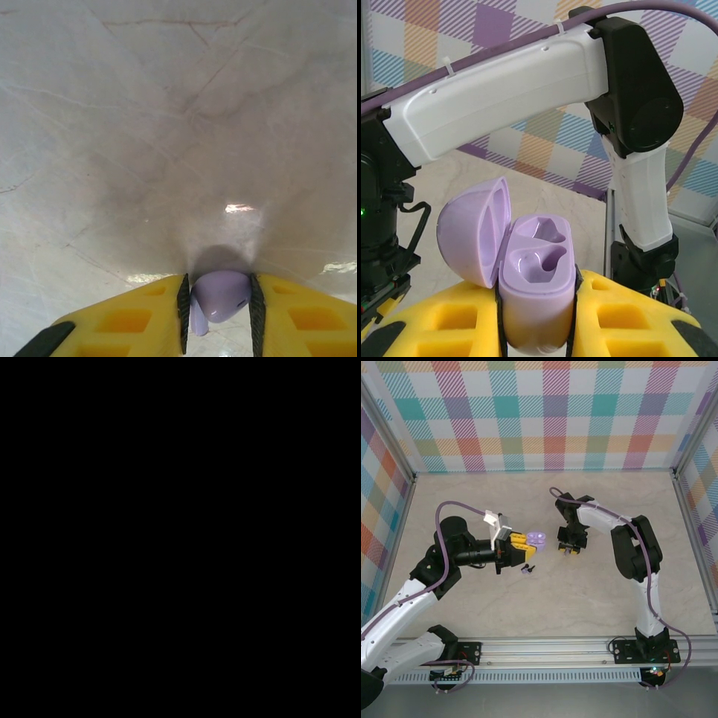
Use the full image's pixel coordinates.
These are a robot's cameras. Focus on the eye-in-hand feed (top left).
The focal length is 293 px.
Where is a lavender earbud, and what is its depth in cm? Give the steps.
Position in the image: (219, 296)
Edge pixels: (202, 275), (229, 318)
Span in the image = √((229 - 202)² + (318 - 275)²) = 51 px
Actual span ≈ 1.6 cm
Depth = focal length · actual span / span in the image = 293 · 1.6 / 51 = 9.2 cm
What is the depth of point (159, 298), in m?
0.073
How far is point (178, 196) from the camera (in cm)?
7.8
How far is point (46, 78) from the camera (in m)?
0.066
